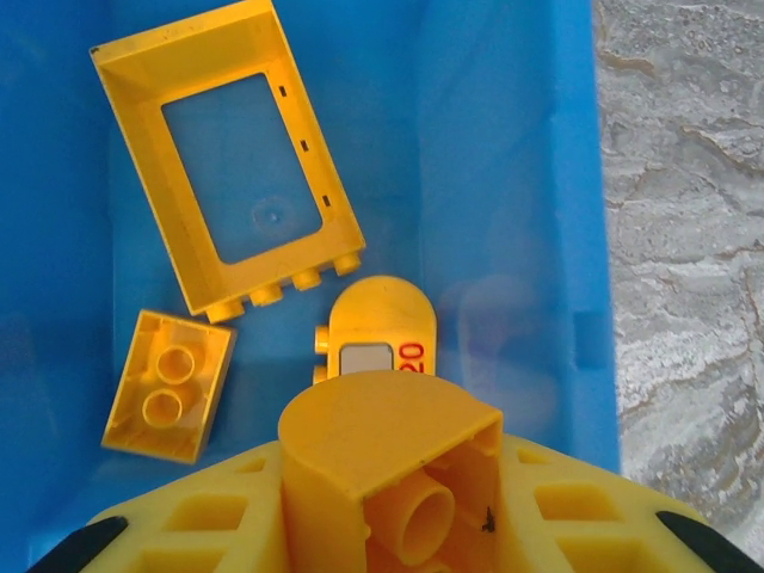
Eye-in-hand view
1. If the round-topped yellow brick at 358,436 is to end up where the small yellow brick at 167,384 is now, must it go right or left in the camera view?
1: right 2: left
2: left
2. Sweeping across the image from its left edge, which of the round-topped yellow brick at 358,436 or the small yellow brick at 167,384 would the gripper draw level with first?
1: the small yellow brick 2: the round-topped yellow brick
1: the small yellow brick
3. If they were exactly equal in size, which would fill more of the frame: the round-topped yellow brick at 358,436 or the small yellow brick at 167,384?
1: the small yellow brick 2: the round-topped yellow brick
2: the round-topped yellow brick
